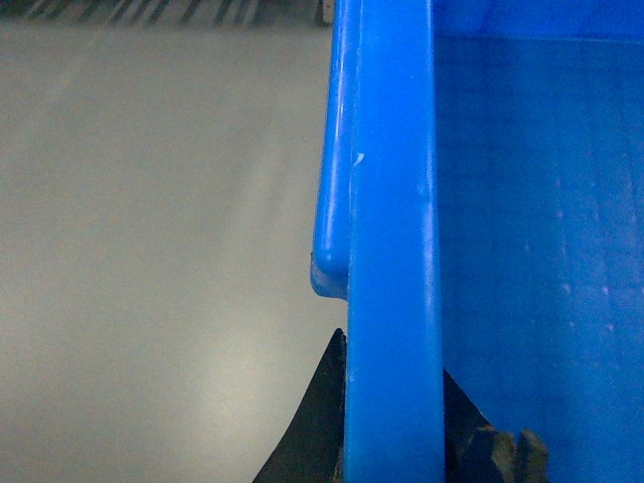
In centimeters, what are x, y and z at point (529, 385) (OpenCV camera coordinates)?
(10.1, 7.0, 20.9)

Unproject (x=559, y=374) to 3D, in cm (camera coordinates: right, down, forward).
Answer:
(11.8, 6.4, 21.1)

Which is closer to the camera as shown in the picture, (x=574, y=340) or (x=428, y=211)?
(x=428, y=211)

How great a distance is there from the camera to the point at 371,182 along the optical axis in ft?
0.230

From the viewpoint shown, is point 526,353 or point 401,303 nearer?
point 401,303

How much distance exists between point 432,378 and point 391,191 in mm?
31

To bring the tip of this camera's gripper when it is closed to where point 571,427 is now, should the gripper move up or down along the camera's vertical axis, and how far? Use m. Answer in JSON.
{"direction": "down", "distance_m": 0.067}

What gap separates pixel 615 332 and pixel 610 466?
2.61 inches

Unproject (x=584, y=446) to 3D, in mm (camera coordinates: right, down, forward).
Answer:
(126, 98, 203)

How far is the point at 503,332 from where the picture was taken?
21.5 cm

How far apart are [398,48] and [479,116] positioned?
193mm

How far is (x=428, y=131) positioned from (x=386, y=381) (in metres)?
0.044

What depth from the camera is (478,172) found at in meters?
0.240

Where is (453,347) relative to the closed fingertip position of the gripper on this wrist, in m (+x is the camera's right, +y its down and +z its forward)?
(0.055, 0.029, 0.115)

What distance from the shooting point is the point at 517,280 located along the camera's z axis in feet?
0.729

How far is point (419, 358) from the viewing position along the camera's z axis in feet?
0.206

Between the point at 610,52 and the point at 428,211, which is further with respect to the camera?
the point at 610,52

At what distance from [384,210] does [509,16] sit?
24.5 centimetres

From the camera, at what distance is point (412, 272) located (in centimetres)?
6.6

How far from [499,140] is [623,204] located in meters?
0.079

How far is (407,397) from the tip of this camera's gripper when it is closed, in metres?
0.038

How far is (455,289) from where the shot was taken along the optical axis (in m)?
0.224

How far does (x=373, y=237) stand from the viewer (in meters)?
0.068

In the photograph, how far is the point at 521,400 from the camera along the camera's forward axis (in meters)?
0.206

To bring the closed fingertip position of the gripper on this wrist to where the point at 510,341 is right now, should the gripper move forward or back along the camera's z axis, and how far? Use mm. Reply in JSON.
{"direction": "forward", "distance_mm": 114}
